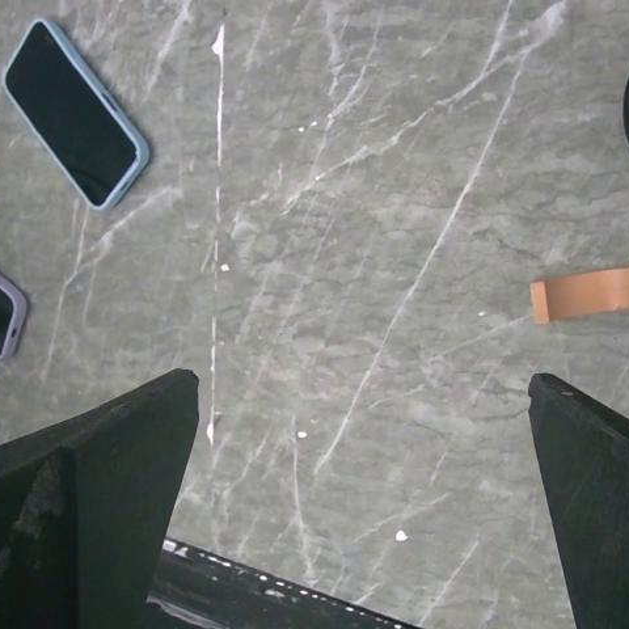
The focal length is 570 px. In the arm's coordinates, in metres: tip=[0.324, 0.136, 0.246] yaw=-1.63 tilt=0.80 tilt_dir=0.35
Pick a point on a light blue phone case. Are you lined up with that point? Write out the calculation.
Light blue phone case: pixel (84, 71)
Going straight down, the gripper lands at: (515, 288)
Error right in the image ≈ -0.336 m
Error up in the image ≈ 0.160 m
Image right, in the arm's axes = (cos(yaw), sin(yaw)) = (cos(-1.63), sin(-1.63)) = (-0.059, -0.998)
Image up, in the arm's axes = (-sin(yaw), cos(yaw)) = (0.998, -0.059)
Move = error right × image right + error up × image up = -0.336 × (-0.059, -0.998) + 0.160 × (0.998, -0.059) = (0.180, 0.326) m
New position = tip + move = (0.324, 0.136) + (0.180, 0.326) = (0.504, 0.462) m
Distance to move = √(0.180² + 0.326²) = 0.372 m
Lined up (within 0.02 m)? 0.372 ≥ 0.02, so no
